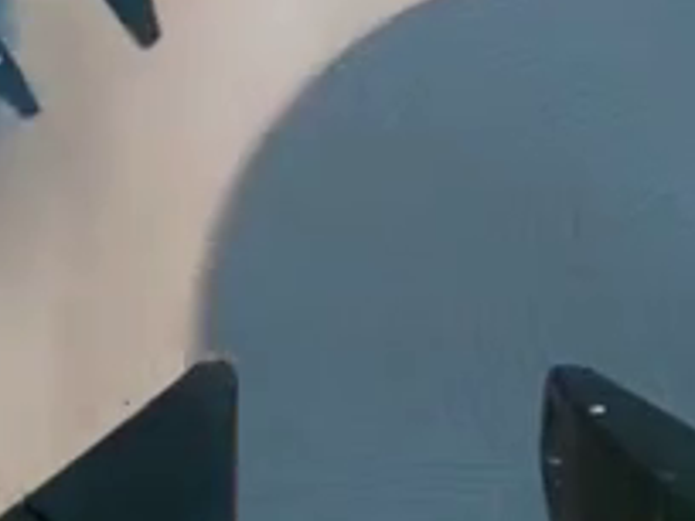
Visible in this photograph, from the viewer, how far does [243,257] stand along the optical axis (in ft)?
1.109

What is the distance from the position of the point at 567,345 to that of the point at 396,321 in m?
0.051

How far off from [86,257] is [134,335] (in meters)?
0.033

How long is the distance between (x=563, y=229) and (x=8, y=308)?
0.174 meters

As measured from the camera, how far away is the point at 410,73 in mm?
397

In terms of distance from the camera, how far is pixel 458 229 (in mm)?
353

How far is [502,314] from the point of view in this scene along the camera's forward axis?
333 mm

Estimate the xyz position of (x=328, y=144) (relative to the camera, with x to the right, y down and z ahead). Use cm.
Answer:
(-0.7, -3.9, 37.1)

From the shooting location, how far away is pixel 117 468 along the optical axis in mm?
80

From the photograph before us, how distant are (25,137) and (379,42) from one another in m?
0.133

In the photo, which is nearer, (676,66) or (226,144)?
(226,144)

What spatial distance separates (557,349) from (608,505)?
242 mm

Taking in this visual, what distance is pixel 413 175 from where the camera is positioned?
1.200ft

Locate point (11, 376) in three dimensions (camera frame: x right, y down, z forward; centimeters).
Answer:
(-9.5, 3.3, 30.5)

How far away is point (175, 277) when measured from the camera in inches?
13.07

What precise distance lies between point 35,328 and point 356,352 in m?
0.093

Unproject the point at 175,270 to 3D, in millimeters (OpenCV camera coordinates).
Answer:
(-53, 3, 334)

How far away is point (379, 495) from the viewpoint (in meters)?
0.293

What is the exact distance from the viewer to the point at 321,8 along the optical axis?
0.417 meters

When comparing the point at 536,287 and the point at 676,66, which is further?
the point at 676,66

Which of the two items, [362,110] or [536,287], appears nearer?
[536,287]
